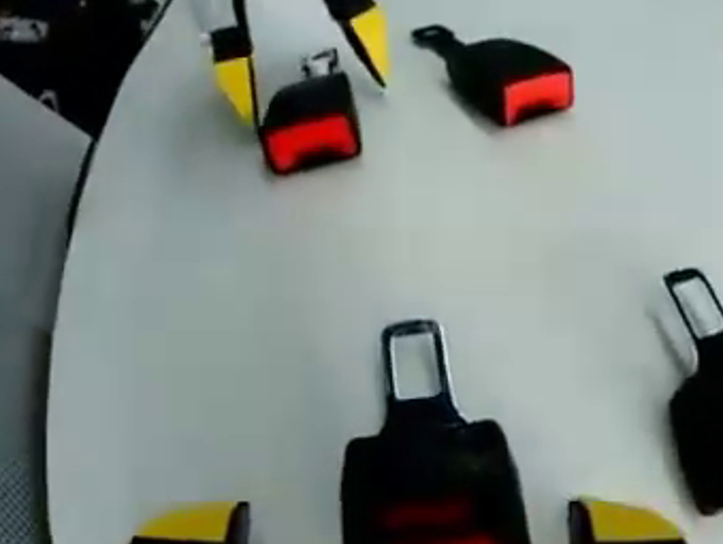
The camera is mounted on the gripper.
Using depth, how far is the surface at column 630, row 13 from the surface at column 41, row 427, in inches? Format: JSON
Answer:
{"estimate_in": 21.1}
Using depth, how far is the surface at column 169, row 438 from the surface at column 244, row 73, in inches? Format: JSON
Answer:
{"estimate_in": 7.8}
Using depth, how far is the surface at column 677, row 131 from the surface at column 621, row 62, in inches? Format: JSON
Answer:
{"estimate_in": 3.3}
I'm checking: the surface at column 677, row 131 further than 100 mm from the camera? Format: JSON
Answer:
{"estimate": true}
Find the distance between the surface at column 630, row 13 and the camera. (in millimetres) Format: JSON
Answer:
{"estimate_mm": 308}
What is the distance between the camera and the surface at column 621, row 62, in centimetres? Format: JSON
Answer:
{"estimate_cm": 25.2}
